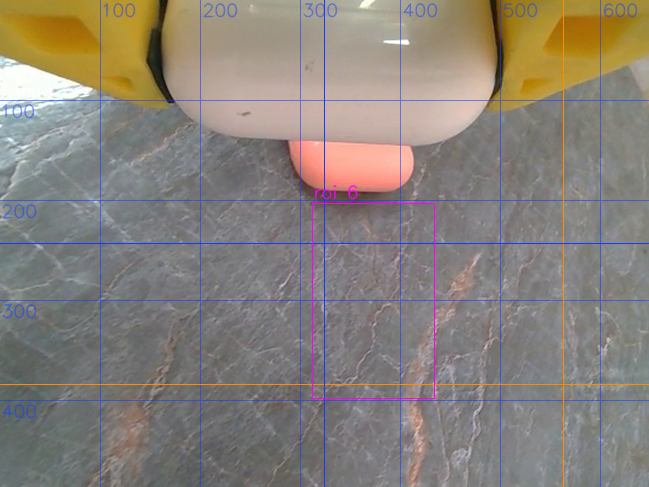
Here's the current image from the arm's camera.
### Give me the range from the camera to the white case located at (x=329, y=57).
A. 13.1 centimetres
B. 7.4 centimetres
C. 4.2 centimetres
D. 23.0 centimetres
B

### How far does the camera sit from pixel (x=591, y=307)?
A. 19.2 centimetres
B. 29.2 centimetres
B

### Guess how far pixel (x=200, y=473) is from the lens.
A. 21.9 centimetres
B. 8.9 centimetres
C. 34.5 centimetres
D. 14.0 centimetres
D

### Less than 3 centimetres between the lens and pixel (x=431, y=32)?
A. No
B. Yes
A

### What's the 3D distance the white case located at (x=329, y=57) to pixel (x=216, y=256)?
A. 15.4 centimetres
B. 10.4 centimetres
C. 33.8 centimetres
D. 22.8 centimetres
B

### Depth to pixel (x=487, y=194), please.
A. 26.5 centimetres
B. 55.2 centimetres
A

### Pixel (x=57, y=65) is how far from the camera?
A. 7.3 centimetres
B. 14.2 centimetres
A

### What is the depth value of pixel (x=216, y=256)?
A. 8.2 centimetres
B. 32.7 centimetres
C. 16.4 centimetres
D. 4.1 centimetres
C

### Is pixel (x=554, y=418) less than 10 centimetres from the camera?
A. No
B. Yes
A

